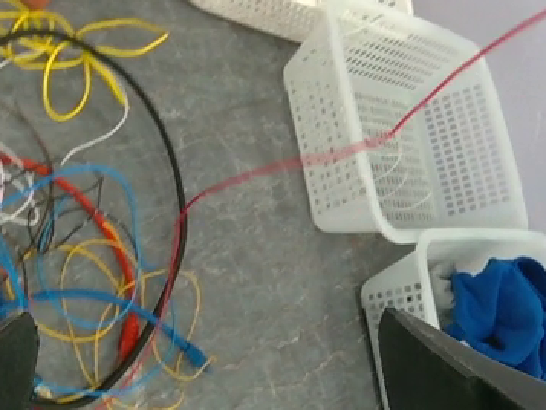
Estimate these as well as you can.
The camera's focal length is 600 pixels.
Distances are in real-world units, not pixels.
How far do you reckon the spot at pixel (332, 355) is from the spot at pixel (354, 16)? about 35 centimeters
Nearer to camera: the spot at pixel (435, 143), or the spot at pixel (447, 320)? the spot at pixel (447, 320)
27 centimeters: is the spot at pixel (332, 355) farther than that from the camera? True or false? true
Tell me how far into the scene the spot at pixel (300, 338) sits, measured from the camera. about 59 centimeters
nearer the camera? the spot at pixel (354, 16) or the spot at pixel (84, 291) the spot at pixel (84, 291)
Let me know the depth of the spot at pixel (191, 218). about 53 centimeters
